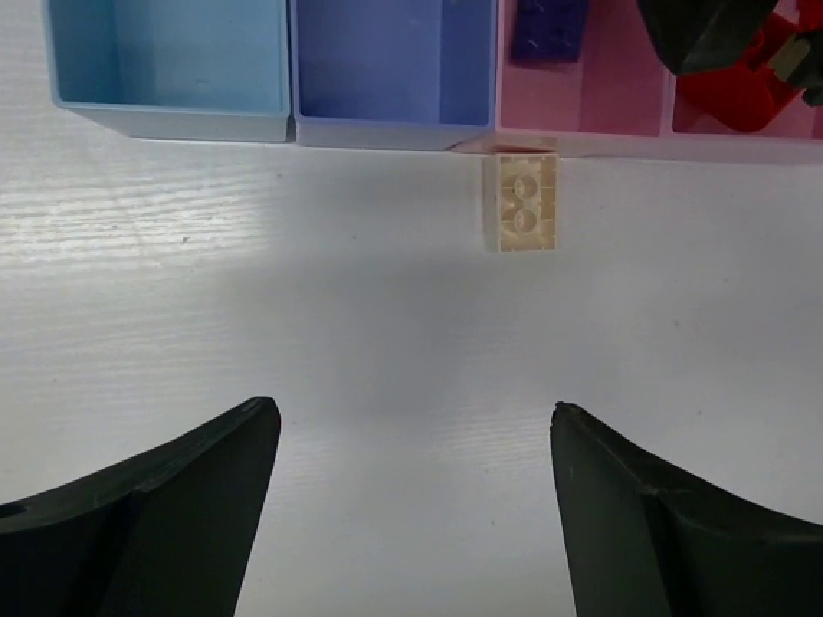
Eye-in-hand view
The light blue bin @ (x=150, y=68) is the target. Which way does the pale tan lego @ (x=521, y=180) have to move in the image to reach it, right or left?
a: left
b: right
a
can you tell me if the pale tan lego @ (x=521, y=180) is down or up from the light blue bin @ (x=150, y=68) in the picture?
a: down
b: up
a
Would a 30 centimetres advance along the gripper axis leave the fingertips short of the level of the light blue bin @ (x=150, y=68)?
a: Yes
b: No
b
